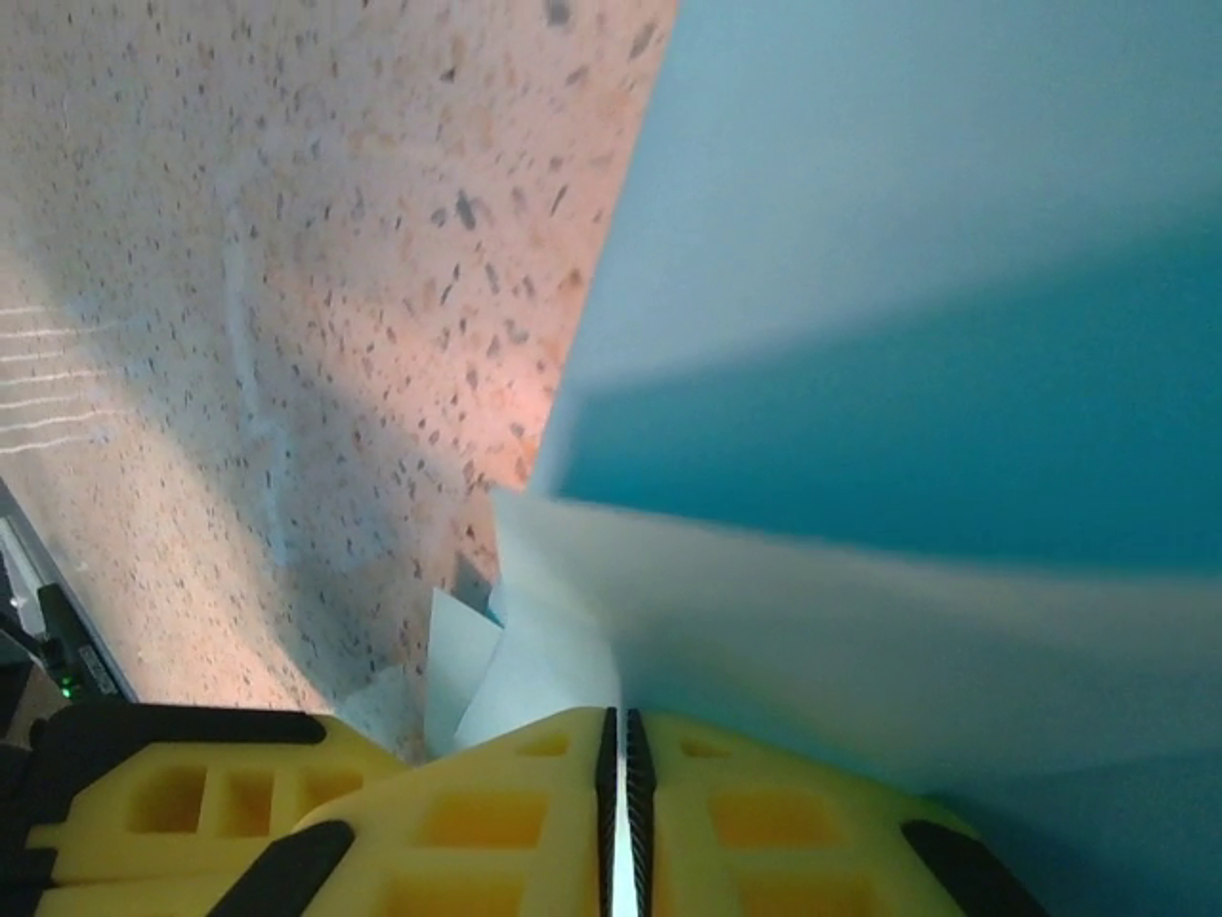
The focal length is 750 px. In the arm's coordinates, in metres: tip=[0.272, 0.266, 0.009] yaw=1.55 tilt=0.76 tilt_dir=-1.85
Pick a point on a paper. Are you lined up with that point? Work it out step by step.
Paper: at (917, 287)
Spot straight below the gripper: (641, 732)
Offset right in the image ≈ 0.031 m
Offset up in the image ≈ 0.057 m
Image right, in the arm's axes = (cos(yaw), sin(yaw)) = (cos(1.55), sin(1.55)) = (0.021, 1.000)
Image up, in the arm's axes = (-sin(yaw), cos(yaw)) = (-1.000, 0.021)
Move = offset right × image right + offset up × image up = 0.031 × (0.021, 1.000) + 0.057 × (-1.000, 0.021) = (-0.056, 0.032) m
Target = tip + move = (0.272, 0.266) + (-0.056, 0.032) = (0.216, 0.298) m
Length of the move = √((-0.056)² + 0.032²) = 0.064 m
Lined up (within 0.02 m)? 0.064 ≥ 0.02, so no
